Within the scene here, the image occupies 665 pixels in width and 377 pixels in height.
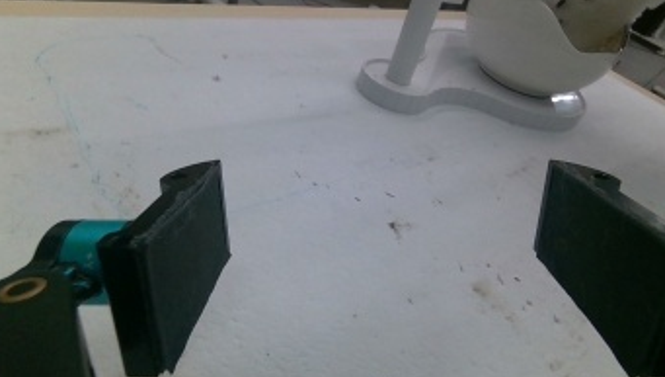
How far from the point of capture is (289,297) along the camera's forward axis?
170mm

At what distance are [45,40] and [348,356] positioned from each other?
0.862 feet

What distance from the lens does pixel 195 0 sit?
6.127ft

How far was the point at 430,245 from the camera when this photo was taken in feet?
0.70

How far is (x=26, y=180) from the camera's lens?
7.13 inches

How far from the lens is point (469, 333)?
0.587 ft

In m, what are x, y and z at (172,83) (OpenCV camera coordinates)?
(-0.099, -0.065, 0.264)

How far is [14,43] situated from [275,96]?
0.509 ft

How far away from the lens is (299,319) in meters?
0.17

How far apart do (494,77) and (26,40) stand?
348 millimetres

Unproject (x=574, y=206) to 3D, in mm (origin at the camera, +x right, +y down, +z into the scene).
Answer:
(53, 4, 91)

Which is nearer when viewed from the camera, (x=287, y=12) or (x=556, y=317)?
(x=556, y=317)

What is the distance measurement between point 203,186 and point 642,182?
366mm

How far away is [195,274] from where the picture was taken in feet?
0.28

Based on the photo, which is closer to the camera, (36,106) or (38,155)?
(38,155)

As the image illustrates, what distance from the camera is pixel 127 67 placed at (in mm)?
265

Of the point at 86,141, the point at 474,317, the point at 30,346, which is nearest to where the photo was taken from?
the point at 30,346

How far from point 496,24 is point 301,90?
0.17 meters

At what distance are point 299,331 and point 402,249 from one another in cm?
7.0

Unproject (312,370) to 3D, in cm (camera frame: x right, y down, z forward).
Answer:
(-0.7, 6.4, 15.1)

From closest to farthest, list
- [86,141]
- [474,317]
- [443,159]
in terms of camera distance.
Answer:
1. [474,317]
2. [86,141]
3. [443,159]

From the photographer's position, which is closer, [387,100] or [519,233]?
[519,233]

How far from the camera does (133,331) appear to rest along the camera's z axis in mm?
71
